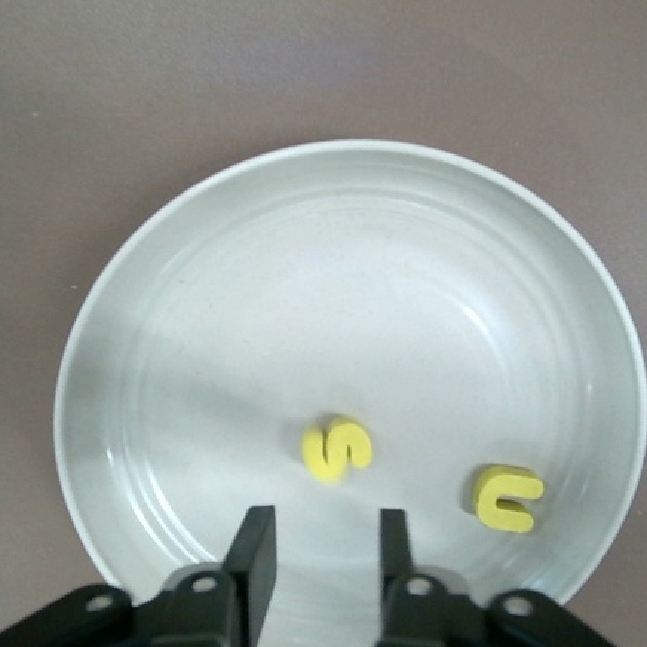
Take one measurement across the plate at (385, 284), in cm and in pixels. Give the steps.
True size ≈ 19.5 cm
Edge pixels: (73, 516), (617, 294)
Apparent size = √((617 - 73)² + (516 - 294)²) = 588 px
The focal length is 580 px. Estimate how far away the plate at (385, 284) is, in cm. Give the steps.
Distance from the camera = focal length × true size / apparent size = 580 × 19.5 / 588 = 19.2 cm
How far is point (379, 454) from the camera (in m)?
0.216
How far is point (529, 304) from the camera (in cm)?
20.3
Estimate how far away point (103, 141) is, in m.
0.189
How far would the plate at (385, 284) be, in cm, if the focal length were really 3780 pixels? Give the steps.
Distance from the camera = focal length × true size / apparent size = 3780 × 19.5 / 588 = 125.4 cm
